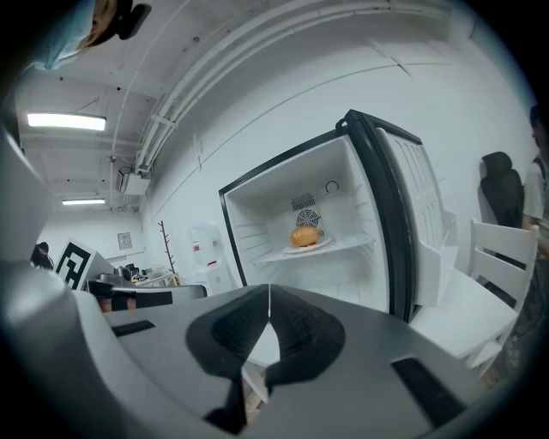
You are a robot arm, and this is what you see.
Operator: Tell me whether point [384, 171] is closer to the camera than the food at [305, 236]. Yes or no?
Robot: yes
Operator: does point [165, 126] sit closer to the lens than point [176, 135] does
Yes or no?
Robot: yes
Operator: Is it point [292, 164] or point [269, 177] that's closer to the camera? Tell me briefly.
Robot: Looks like point [292, 164].
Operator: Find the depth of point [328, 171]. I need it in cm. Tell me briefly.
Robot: The depth is 39.0cm.
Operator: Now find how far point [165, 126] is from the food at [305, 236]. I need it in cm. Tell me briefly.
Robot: Somewhere around 210.4cm.
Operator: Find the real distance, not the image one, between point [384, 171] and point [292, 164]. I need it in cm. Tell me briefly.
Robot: Estimated: 20.2cm.
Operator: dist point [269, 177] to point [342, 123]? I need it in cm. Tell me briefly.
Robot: Around 22.5cm, point to point.
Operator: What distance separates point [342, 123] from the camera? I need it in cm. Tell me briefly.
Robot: Depth: 20.9cm.
